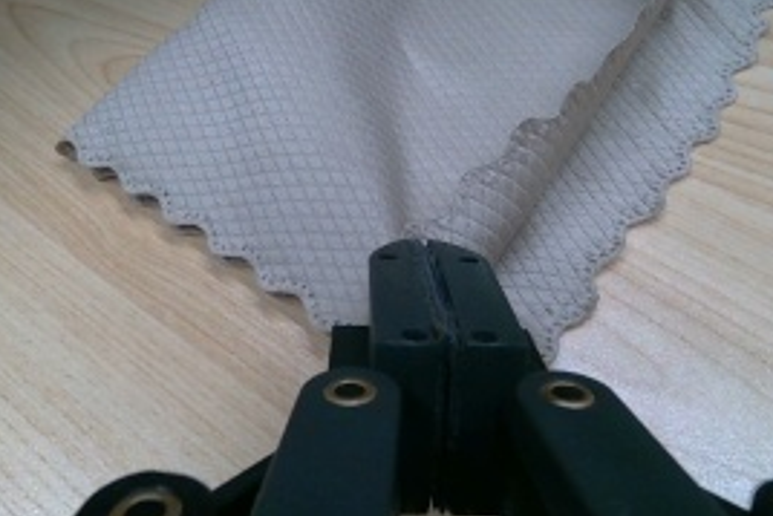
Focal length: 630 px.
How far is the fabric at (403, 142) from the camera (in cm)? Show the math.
Physical span ≈ 14.2 cm
Edge pixels: (64, 142), (693, 142)
Apparent span = 693 − 64 = 629 px
Distance from the camera = focal length × physical span ÷ apparent span = 630 × 14.2 ÷ 629 = 14.2 cm
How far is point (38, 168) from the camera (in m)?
0.15
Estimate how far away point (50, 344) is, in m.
0.12
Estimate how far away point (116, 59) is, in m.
0.17
